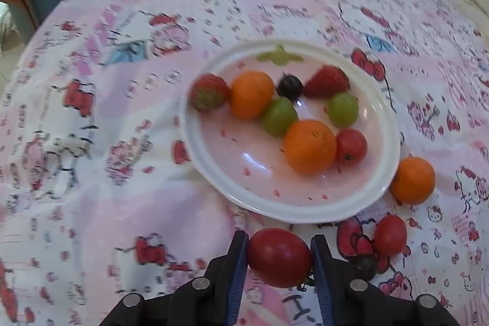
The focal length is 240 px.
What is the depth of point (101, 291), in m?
0.118
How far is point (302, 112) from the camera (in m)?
0.223
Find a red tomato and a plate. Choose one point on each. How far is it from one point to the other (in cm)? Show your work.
Red tomato: at (278, 257), depth ≈ 10.3 cm
Plate: at (216, 168), depth ≈ 16.5 cm
Gap in the image plane ≈ 6.3 cm
Depth gap = 16.5 - 10.3 = 6.2 cm
Distance = sqrt(gap in the image plane^2 + depth gap^2) = sqrt(6.3^2 + 6.2^2) = 8.8 cm
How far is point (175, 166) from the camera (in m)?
0.169
